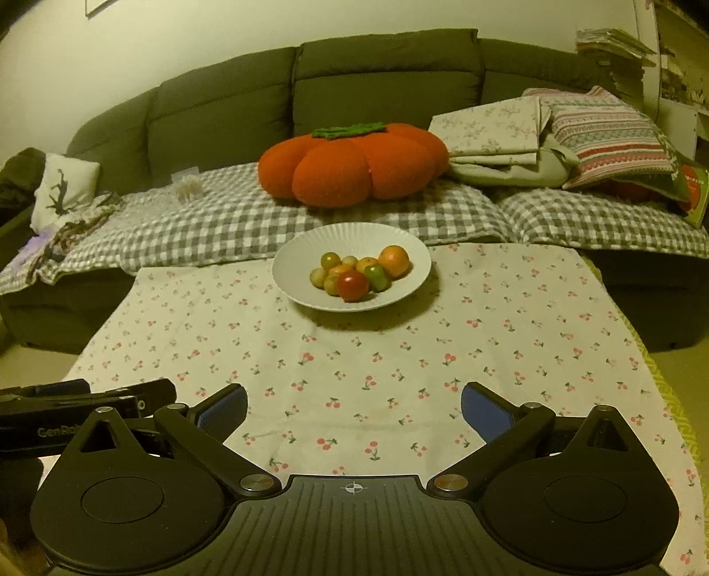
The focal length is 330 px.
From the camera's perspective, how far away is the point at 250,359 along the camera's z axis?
355 mm

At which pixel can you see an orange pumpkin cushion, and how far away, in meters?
[355, 164], 0.472 meters

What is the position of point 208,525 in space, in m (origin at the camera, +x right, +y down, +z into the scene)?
(-0.024, 0.037, 0.042)

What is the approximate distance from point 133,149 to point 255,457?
122.5 centimetres

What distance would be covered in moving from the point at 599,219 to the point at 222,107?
107.9cm

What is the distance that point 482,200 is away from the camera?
552 millimetres

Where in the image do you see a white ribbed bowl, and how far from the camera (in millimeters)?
(292,266), 442 millimeters

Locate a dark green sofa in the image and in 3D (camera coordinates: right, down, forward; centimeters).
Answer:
(381, 75), at (7.7, -67.6, 80.0)

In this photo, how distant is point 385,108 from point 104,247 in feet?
2.70

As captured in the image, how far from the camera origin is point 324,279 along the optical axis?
41.7 centimetres

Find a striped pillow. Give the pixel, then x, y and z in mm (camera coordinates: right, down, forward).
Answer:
(616,146), at (530, -324, 456)

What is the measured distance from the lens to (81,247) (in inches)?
24.35

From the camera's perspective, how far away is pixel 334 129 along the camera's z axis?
56.9 centimetres

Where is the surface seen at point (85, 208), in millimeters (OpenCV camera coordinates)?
(-929, -338, 820)

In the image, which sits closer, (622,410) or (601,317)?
(622,410)

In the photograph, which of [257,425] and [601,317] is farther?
[601,317]

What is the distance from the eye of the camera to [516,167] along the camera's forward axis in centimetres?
55.6

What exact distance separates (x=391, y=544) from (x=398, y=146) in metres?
0.54

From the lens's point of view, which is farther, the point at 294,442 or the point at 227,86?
the point at 227,86

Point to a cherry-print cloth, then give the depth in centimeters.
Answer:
(443,355), 33.3 centimeters

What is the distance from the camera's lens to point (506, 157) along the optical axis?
0.56 metres

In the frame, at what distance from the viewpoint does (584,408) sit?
9.78 inches
